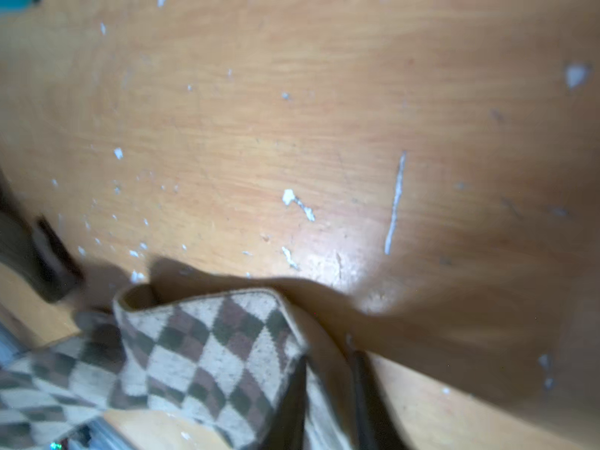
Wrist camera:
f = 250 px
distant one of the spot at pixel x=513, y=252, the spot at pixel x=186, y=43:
spot at pixel x=186, y=43
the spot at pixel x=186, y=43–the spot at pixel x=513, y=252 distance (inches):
5.4
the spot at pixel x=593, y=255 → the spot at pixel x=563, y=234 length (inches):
0.3
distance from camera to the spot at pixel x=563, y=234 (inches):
2.3
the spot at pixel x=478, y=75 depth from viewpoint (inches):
2.4
